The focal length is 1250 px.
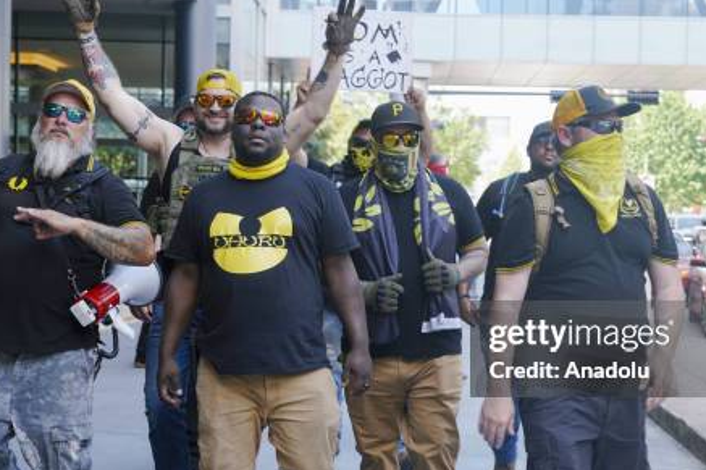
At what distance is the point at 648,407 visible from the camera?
5.01m

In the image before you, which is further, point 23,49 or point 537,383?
point 23,49

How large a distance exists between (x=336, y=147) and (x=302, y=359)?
4622 cm

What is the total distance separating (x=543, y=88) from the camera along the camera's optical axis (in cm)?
4855

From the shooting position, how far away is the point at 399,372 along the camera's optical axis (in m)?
5.74

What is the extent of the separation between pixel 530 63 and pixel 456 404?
36.4m

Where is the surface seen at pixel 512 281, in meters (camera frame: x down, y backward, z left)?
(0.18, -4.87, -0.63)

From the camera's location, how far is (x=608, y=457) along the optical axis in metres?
4.89

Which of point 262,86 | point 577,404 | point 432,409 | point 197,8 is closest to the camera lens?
point 577,404

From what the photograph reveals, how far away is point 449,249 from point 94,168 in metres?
1.70

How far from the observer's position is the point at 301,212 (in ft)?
16.2

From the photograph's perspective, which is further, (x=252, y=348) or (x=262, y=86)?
(x=262, y=86)

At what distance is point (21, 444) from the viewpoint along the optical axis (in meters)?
5.08

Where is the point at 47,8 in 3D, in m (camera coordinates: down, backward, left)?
(-4.87, -27.02, 6.58)

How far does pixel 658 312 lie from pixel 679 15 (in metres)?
44.4

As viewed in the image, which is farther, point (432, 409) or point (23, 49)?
point (23, 49)

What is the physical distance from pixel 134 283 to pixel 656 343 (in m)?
2.18

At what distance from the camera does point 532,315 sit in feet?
16.2

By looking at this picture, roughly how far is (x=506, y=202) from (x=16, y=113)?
21424mm

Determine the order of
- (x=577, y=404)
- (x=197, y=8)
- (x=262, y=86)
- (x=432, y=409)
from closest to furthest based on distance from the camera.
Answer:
1. (x=577, y=404)
2. (x=432, y=409)
3. (x=197, y=8)
4. (x=262, y=86)

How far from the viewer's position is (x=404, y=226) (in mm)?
5832

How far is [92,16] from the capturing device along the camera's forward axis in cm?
599

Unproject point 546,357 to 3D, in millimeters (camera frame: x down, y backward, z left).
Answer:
(484, -4896, -765)
